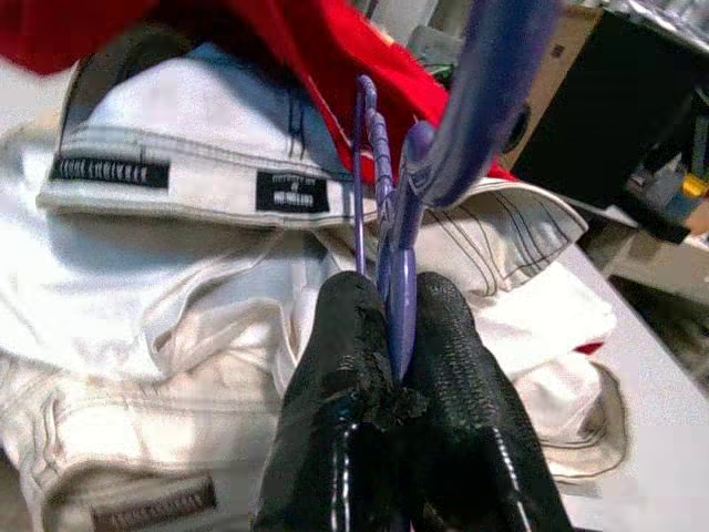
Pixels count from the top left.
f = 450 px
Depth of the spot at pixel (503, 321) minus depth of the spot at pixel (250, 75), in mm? approx. 70 mm
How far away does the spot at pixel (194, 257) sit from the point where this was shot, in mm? approx. 268 mm
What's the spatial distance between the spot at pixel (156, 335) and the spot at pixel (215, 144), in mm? approx. 102 mm
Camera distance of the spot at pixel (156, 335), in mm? approx. 234 mm
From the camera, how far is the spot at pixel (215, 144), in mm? approx. 217 mm
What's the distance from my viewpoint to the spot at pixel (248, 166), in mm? approx. 226 mm
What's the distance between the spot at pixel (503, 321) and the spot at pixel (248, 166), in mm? approx. 205 mm
